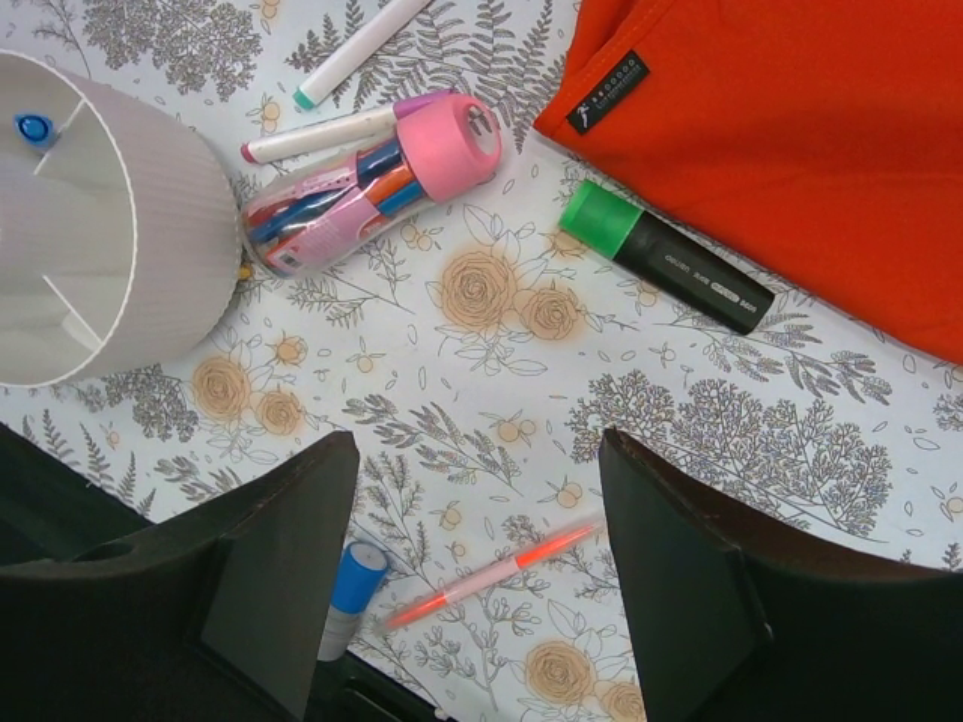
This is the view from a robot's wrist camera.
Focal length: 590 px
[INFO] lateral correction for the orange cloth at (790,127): right
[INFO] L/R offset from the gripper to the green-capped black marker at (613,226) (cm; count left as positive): -6
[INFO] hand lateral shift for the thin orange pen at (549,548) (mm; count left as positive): -38
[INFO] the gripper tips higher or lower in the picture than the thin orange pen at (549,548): higher
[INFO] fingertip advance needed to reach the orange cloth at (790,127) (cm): 15
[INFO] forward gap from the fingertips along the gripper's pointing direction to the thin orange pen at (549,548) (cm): 5
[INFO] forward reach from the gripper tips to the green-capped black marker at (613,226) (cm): 15
